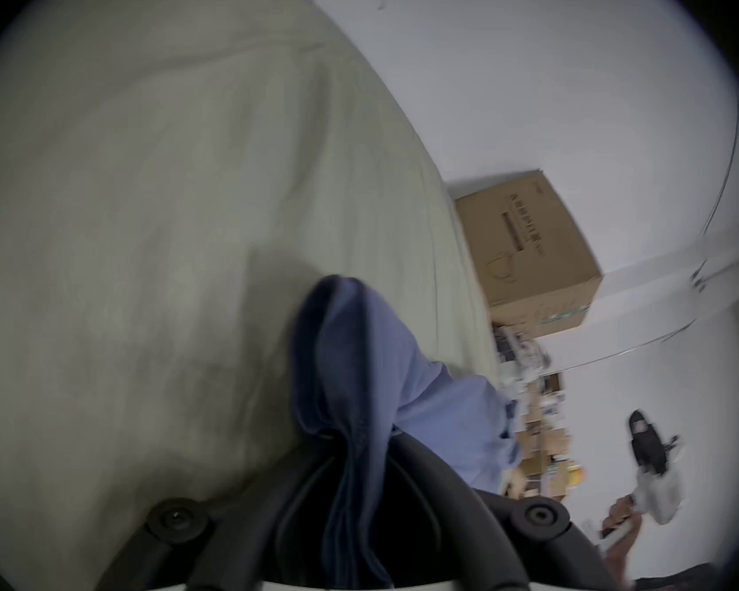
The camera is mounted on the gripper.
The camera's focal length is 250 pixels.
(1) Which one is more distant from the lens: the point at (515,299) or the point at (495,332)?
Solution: the point at (495,332)
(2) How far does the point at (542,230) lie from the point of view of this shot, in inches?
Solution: 33.8 inches
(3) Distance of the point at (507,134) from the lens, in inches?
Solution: 32.4 inches
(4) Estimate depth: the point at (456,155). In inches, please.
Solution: 37.3 inches
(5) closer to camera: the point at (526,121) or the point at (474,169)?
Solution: the point at (526,121)
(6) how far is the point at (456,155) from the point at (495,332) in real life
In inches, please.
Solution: 30.3 inches
